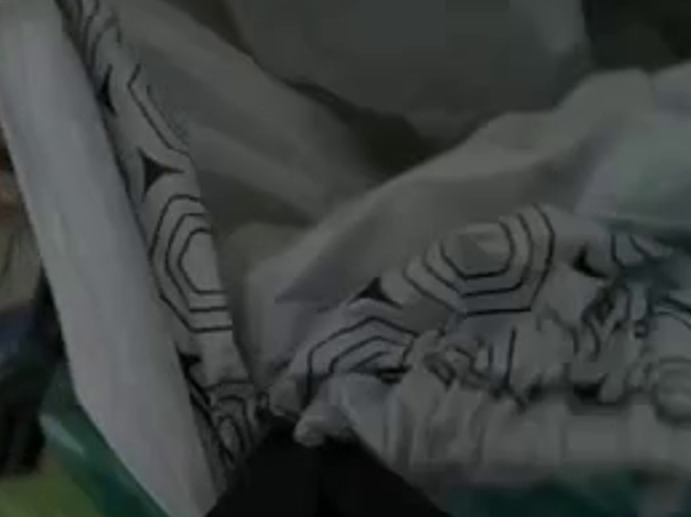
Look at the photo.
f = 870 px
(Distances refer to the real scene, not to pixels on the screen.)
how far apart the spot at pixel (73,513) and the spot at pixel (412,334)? Just about 248 mm.
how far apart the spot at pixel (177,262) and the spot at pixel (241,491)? Just about 31 mm.
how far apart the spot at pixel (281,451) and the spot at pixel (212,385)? Just about 13 mm.
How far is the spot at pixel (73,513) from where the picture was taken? Its depth is about 309 mm.
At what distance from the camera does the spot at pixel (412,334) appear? 104 mm or so.
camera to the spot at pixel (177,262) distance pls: It's roughly 101 mm from the lens.
